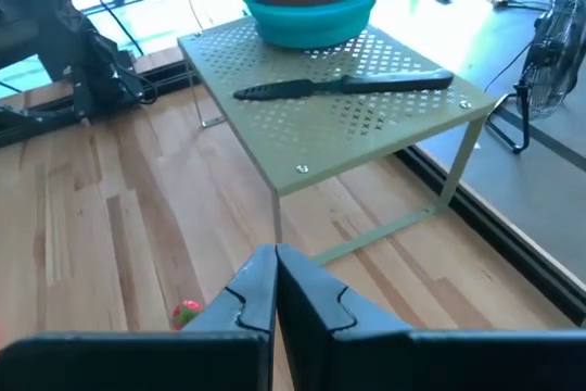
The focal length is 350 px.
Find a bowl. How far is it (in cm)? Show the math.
Position in the image: (317, 26)
Endpoints: (256, 24), (367, 24)
Size in the image = 367 − 256 = 111 px
Real size ≈ 12.9 cm
Depth = focal length × real size / size in the image = 350 × 12.9 / 111 = 40.7 cm
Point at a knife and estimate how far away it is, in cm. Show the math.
Position in the image: (402, 82)
Endpoints: (233, 93), (453, 78)
Size in the image = √((453 − 233)² + (93 − 78)²) = 221 px
Real size ≈ 21.8 cm
Depth = focal length × real size / size in the image = 350 × 21.8 / 221 = 34.5 cm
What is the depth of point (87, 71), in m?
0.620
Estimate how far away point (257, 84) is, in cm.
38.7
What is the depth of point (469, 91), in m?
0.338
